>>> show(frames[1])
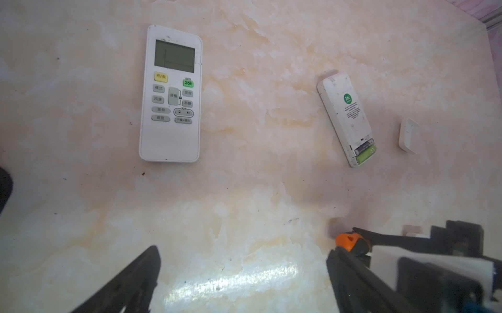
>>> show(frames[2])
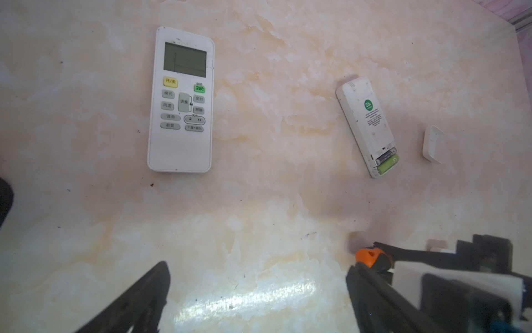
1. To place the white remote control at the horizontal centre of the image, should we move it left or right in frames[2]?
left
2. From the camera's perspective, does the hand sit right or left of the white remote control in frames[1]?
left
